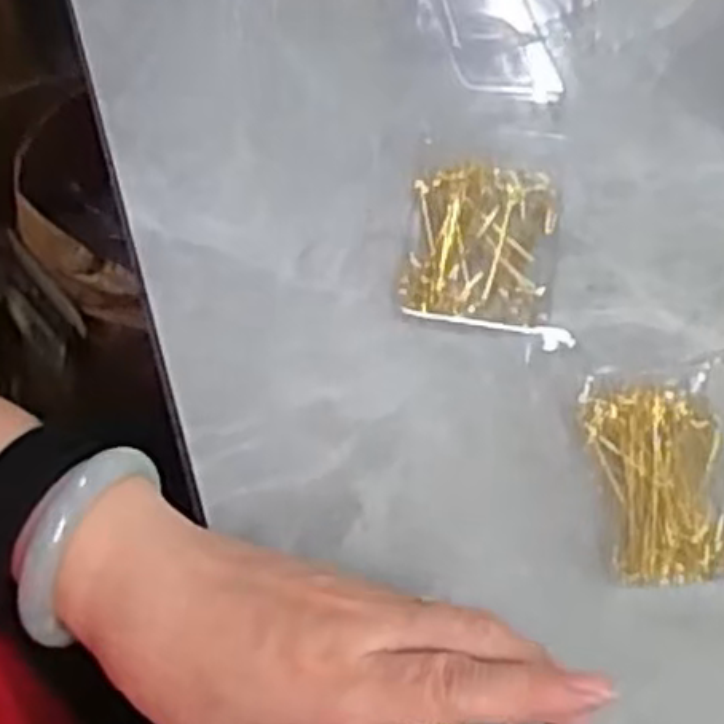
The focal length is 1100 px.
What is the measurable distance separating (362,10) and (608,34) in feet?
0.347

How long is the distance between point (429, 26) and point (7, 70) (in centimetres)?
48.2

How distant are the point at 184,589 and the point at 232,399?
9.9 cm

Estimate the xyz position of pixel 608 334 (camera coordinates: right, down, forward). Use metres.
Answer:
(0.094, -0.011, 0.427)

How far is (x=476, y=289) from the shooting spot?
1.381 ft

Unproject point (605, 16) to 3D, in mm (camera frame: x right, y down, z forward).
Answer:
(105, -149, 482)

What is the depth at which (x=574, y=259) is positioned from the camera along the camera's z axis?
1.430ft

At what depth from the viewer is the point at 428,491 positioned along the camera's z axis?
1.298 feet

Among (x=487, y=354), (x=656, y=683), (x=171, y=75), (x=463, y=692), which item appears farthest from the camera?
(x=171, y=75)

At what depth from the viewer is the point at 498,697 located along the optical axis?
30.9cm

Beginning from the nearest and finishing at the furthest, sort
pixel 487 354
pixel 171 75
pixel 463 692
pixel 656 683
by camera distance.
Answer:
pixel 463 692
pixel 656 683
pixel 487 354
pixel 171 75

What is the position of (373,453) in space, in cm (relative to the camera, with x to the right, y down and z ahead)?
(0.4, 3.3, 40.1)

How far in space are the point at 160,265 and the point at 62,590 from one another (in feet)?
0.485

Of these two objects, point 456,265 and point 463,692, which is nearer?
point 463,692

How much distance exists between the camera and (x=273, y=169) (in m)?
0.448

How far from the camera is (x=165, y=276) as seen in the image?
428 millimetres

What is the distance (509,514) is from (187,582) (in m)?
0.123

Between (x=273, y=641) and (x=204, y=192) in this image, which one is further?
(x=204, y=192)

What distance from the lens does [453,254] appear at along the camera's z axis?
0.427 meters

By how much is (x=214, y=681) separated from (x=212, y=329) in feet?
0.503

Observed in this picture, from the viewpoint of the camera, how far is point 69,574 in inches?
13.05

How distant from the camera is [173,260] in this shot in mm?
432

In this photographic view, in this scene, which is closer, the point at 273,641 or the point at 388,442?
the point at 273,641
